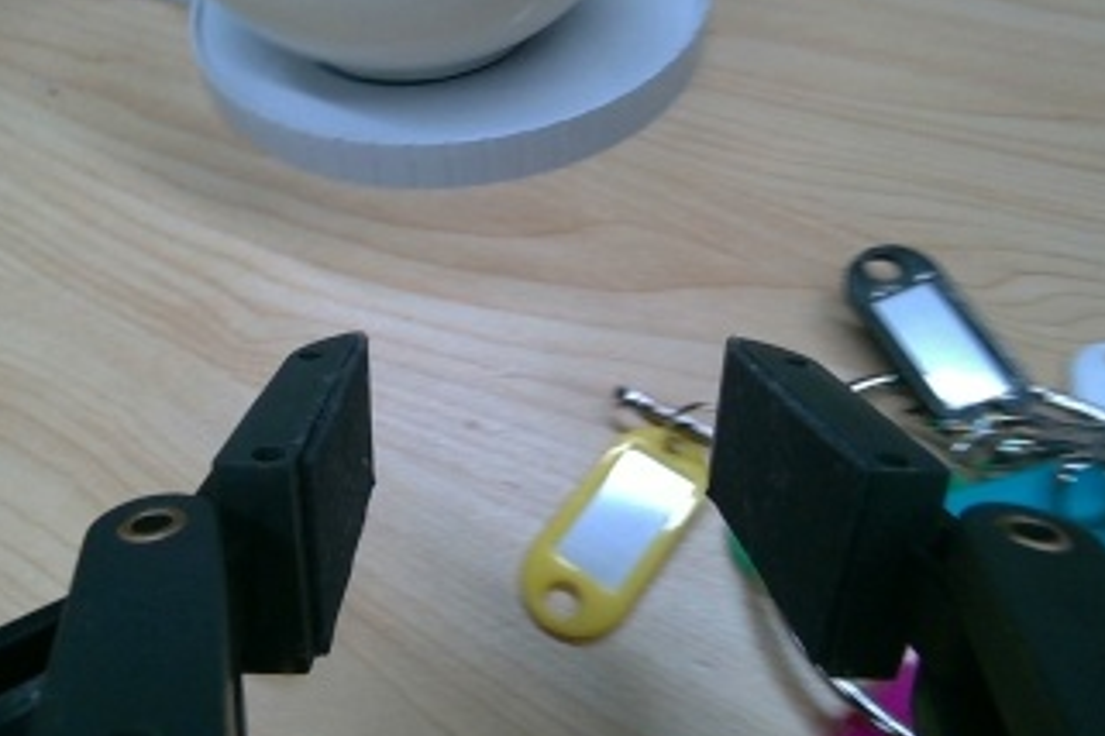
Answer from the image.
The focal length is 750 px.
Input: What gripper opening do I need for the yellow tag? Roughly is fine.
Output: 2 centimetres
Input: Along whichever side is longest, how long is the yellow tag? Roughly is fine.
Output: 5 centimetres
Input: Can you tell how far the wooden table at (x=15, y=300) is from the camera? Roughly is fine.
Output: 19 centimetres
